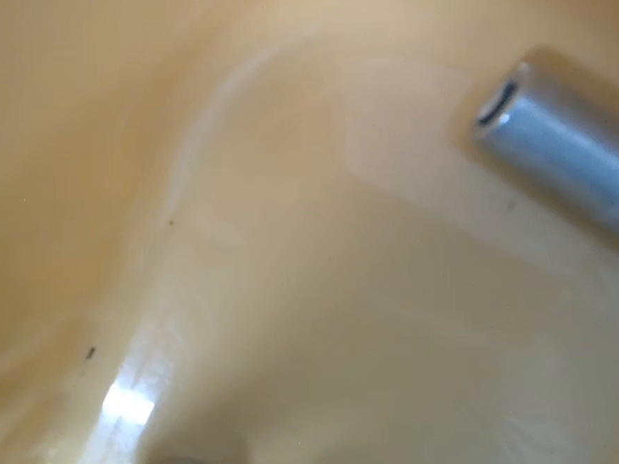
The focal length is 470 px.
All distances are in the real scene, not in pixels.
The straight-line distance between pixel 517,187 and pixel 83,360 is 8 centimeters.
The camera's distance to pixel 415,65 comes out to 8 centimeters.
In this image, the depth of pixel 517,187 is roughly 9 centimeters.
